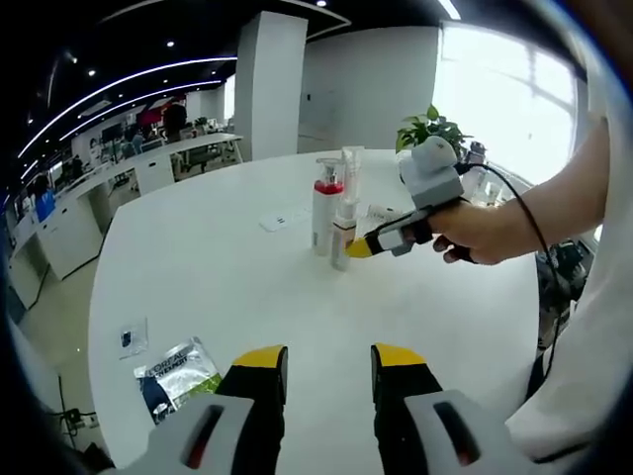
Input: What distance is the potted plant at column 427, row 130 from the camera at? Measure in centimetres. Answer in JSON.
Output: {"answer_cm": 74}
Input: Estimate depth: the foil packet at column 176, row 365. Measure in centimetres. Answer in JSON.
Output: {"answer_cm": 18}
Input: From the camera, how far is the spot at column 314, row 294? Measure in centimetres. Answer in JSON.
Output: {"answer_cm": 30}
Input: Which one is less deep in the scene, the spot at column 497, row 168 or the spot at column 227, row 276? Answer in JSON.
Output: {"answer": "spot at column 227, row 276"}
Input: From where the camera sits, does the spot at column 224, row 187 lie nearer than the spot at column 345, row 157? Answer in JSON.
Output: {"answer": false}
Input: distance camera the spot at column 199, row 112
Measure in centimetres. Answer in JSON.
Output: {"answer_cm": 400}
